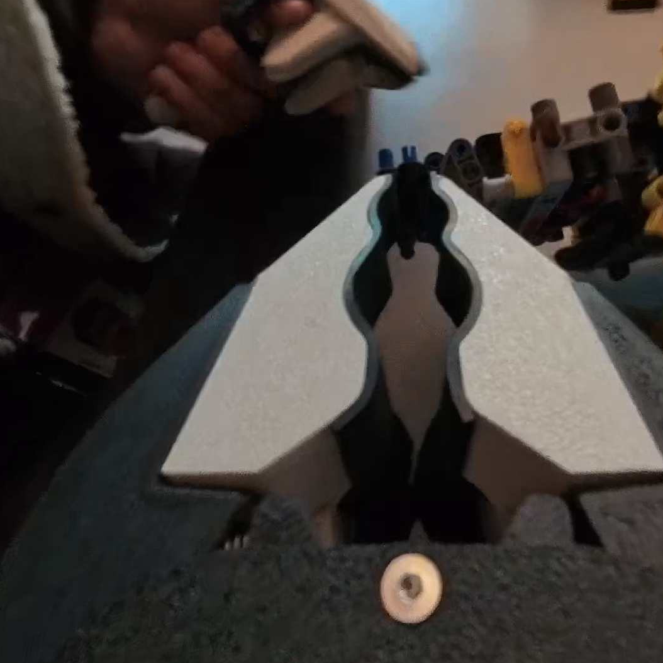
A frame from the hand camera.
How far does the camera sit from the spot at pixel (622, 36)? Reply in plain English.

Close to 31.1 cm.

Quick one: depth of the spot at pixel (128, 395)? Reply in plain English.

Looks like 8.3 cm.

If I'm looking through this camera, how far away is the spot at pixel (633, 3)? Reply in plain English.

The spot at pixel (633, 3) sits about 32.1 cm away.

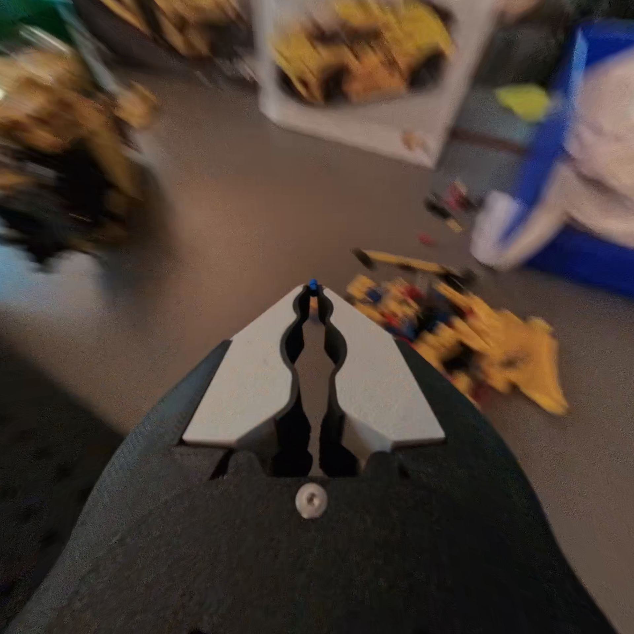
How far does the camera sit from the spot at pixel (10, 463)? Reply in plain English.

Close to 16.4 cm.

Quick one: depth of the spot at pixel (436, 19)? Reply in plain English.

Looks like 26.9 cm.

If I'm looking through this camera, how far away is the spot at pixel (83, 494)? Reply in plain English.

The spot at pixel (83, 494) sits about 15.6 cm away.

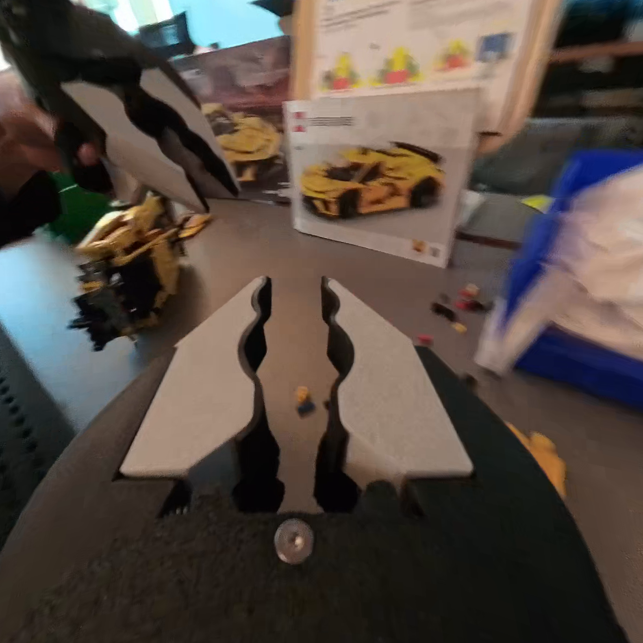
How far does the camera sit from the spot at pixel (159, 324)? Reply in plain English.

Close to 41.7 cm.

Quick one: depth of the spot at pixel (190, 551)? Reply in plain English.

Looks like 4.8 cm.

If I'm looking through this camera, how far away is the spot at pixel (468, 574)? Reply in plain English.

The spot at pixel (468, 574) sits about 4.8 cm away.

